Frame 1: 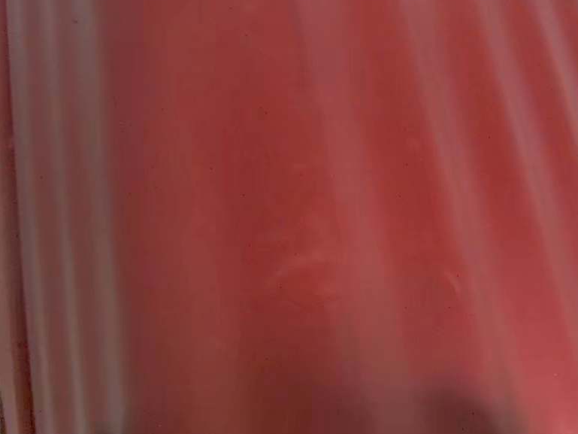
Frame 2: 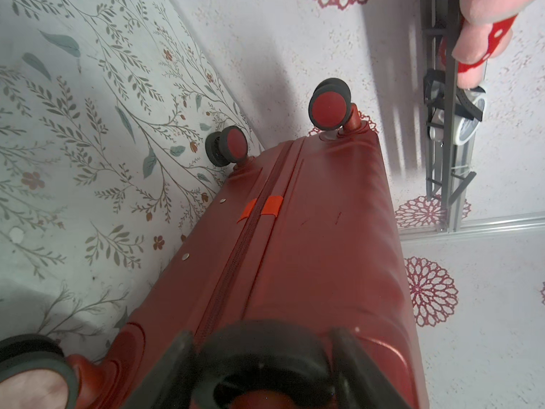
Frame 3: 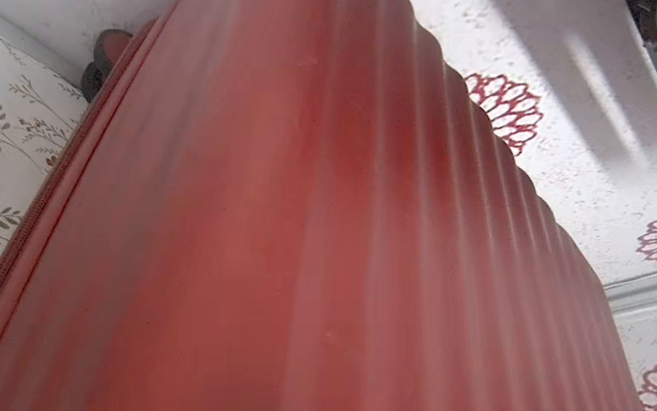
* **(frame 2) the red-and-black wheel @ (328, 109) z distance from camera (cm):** 33.8
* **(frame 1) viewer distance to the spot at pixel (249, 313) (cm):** 8.5
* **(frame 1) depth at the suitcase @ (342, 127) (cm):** 9.5
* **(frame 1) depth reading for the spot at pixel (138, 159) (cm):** 9.1
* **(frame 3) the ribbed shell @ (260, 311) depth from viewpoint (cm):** 12.2
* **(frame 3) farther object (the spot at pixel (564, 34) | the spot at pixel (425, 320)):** spot at pixel (564, 34)
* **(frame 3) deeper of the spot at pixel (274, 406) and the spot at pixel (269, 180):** spot at pixel (269, 180)
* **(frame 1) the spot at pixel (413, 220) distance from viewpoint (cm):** 9.9
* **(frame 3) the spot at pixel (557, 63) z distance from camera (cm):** 54.6
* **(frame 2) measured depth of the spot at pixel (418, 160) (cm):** 61.4
